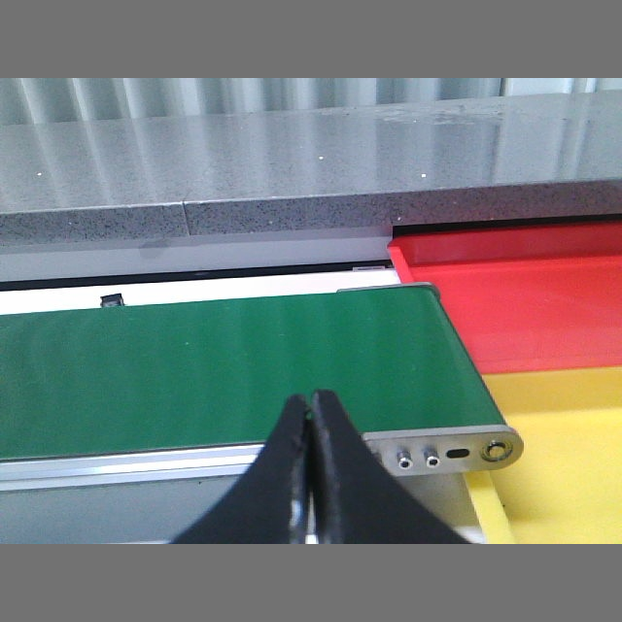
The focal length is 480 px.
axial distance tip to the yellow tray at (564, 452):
15.7 centimetres.
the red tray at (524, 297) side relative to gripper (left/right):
Right.
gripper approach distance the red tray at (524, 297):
35.2 centimetres.
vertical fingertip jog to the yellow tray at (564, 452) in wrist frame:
Down by 12.8 centimetres.
